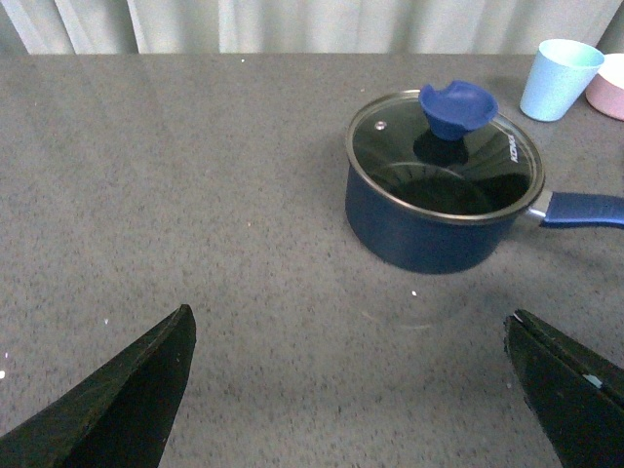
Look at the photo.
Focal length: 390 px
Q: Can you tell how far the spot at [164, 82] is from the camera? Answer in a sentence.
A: It's 56.2 cm away.
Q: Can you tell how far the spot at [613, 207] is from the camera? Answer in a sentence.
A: It's 29.6 cm away.
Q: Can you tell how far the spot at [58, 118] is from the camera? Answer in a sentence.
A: It's 49.9 cm away.
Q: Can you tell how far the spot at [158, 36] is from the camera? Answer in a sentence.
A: It's 59.6 cm away.
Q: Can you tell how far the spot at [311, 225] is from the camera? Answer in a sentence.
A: It's 38.5 cm away.
